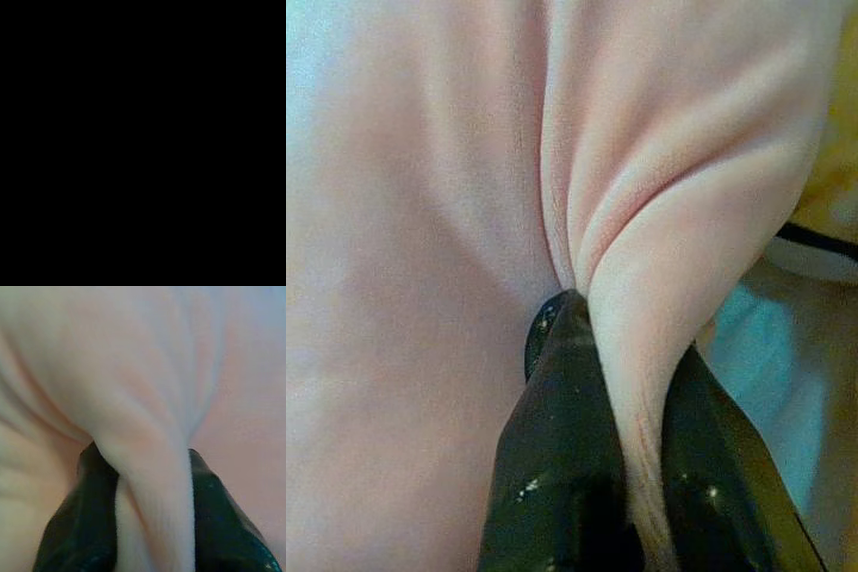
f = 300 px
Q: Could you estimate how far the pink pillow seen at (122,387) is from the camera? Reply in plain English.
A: Close to 68 millimetres.
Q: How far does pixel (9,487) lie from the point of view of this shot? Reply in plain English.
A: It's about 121 millimetres away.
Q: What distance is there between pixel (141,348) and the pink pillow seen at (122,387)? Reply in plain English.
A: That's roughly 15 millimetres.
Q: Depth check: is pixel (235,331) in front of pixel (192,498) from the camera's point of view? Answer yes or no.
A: No
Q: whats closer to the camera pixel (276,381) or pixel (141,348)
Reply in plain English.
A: Pixel (141,348) is nearer the lens.
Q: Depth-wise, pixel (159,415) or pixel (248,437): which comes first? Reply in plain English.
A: It's pixel (159,415).
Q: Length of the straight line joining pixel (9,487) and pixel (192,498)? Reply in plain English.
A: Roughly 87 millimetres in a straight line.
